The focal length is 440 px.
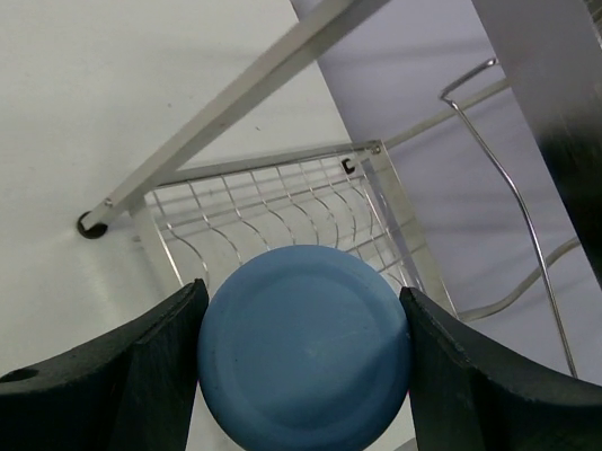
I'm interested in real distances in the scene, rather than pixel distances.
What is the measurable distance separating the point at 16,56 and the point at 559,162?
426 millimetres

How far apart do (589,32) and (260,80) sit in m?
0.133

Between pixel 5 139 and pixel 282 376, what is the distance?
35.4 cm

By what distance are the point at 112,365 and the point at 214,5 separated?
0.589 meters

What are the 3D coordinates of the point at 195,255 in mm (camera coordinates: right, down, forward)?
(-104, 30, 443)

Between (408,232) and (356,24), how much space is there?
1.546 feet

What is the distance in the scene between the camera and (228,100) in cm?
22.6

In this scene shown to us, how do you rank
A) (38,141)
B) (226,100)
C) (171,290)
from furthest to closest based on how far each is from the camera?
(38,141) > (171,290) > (226,100)

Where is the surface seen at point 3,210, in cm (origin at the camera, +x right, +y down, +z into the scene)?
(-22.5, -1.1, 34.3)

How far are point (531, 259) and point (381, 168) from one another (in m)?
0.249

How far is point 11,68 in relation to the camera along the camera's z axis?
15.09 inches

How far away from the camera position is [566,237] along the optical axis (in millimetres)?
572

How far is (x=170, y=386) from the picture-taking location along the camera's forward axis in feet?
0.353

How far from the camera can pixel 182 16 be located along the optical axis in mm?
534

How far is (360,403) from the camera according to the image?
11.1cm

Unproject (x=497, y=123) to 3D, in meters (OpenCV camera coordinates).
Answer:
(0.269, -0.139, 0.593)

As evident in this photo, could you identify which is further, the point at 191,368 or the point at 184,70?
the point at 184,70

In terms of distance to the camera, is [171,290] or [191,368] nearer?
[191,368]

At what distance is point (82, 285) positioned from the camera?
362mm

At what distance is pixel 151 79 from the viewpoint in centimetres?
47.6

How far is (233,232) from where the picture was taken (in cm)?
48.3

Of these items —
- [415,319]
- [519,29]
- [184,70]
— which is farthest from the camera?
[184,70]

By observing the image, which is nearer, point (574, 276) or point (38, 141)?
point (38, 141)
